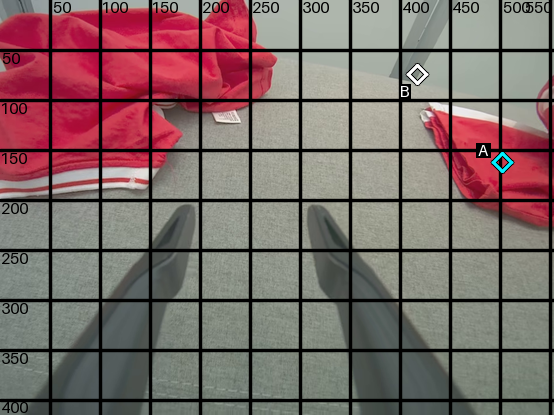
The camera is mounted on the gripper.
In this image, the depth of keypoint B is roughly 78 cm.
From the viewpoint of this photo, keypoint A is 29 cm away.
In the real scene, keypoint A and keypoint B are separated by 61 cm, point to point.
